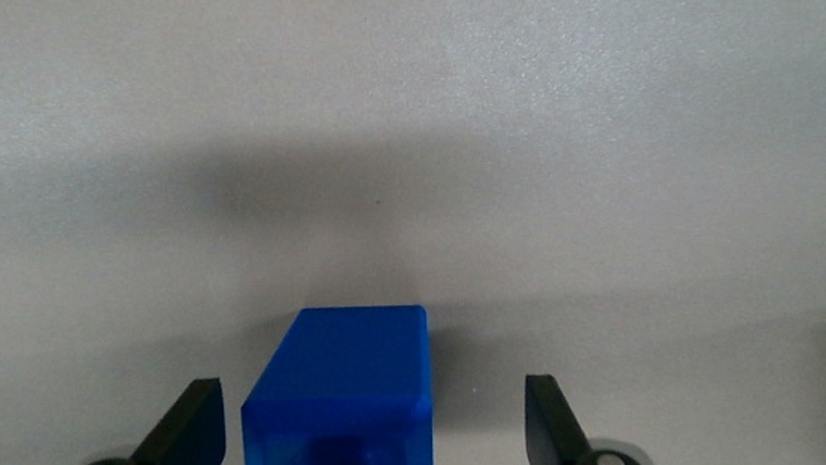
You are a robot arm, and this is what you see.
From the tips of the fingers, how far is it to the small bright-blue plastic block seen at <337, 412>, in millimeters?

20

